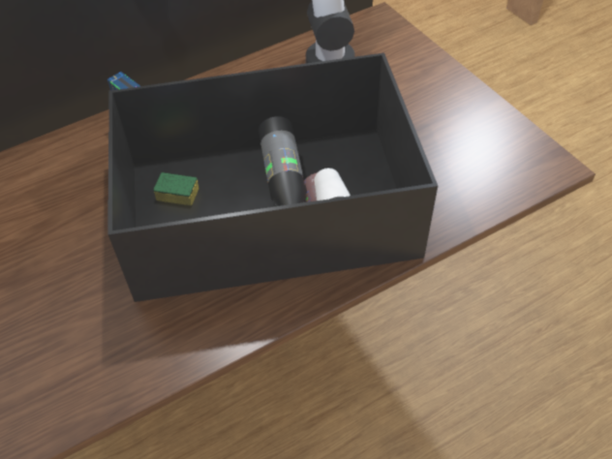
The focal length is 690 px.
The distance from the sponge at (176, 189) to the bottle at (282, 162) is 25 centimeters.
From the lens, the sponge at (176, 189) is about 152 centimeters away.
The front-to-back separation from pixel (158, 361) back to pixel (541, 303) is 93 centimeters.
In this image, the depth of the bottle at (282, 162) is roughly 146 centimeters.
From pixel (541, 303) to pixel (158, 361) it is 138 centimeters.
Looking through the camera, pixel (301, 260) is about 137 centimeters away.
